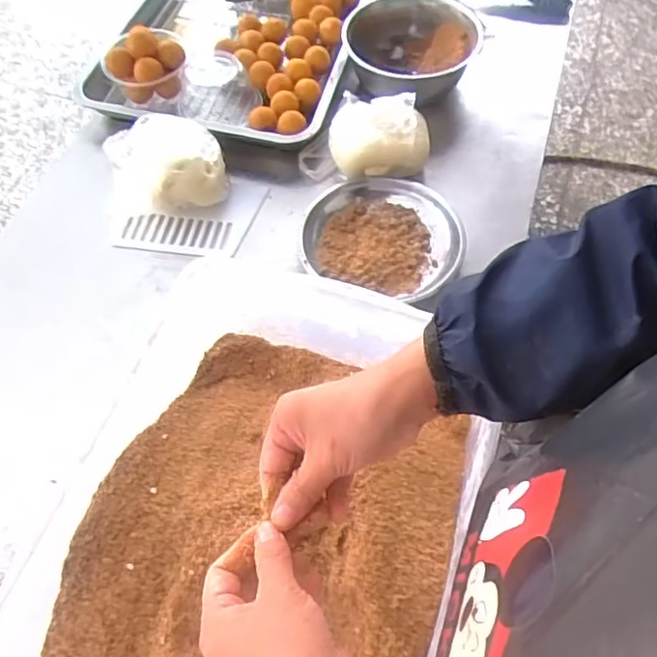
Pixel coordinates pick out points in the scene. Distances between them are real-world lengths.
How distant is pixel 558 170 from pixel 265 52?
1395 millimetres

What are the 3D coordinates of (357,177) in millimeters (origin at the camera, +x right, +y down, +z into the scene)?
(35, -185, 716)

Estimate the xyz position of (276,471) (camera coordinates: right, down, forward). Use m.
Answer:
(-0.032, 0.090, 0.367)

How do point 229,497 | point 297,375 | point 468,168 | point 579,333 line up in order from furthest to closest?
point 468,168, point 297,375, point 229,497, point 579,333

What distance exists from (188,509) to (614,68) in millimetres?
2487

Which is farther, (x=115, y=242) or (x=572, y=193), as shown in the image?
(x=572, y=193)

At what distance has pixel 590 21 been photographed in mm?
2400

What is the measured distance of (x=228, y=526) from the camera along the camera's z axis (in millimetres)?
422

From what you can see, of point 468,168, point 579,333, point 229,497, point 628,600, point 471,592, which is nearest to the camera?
point 628,600

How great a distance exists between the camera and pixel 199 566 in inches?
16.47

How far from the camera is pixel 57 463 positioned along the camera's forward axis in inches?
22.31

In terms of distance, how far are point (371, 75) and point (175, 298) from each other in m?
0.382

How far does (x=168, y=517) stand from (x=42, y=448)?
220 mm

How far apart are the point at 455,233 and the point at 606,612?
0.518m

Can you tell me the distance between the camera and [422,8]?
32.88 inches

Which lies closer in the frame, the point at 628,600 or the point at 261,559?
the point at 628,600

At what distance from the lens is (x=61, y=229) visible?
70.7 cm

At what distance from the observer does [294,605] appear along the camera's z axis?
0.299m

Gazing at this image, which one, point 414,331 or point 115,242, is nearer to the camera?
point 414,331

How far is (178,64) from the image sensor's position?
785 millimetres

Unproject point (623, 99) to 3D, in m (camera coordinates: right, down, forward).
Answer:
(1.101, -0.852, 2.181)

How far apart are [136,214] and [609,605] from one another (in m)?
0.660

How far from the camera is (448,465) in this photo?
48.0 centimetres
